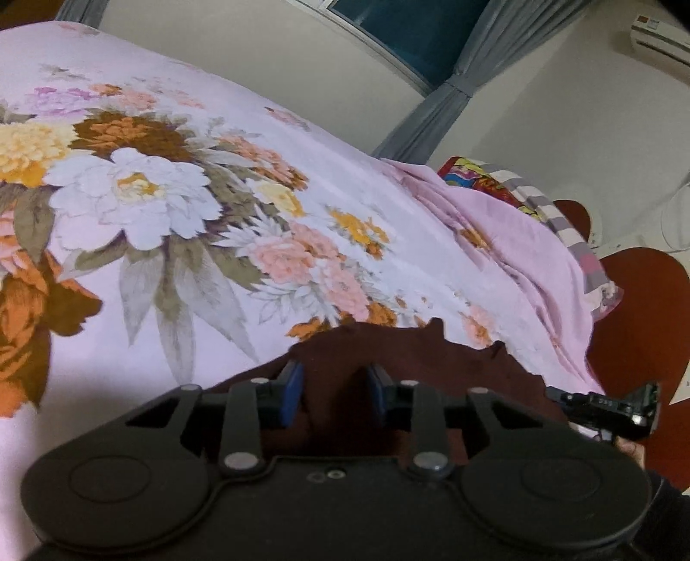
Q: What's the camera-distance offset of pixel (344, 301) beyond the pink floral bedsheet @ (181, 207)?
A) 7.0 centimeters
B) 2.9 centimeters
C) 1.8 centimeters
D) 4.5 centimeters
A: D)
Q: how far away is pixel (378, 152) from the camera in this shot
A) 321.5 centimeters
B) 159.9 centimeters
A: B)
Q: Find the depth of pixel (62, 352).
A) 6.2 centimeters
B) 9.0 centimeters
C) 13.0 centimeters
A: B)
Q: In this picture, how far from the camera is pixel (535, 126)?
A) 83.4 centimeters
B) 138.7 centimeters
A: B)
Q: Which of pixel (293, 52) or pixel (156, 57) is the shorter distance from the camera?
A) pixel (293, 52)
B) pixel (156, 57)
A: B)
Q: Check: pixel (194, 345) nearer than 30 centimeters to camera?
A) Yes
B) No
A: A)
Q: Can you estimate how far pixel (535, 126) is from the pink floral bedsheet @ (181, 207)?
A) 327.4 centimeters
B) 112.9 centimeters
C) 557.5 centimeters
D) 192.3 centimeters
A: D)
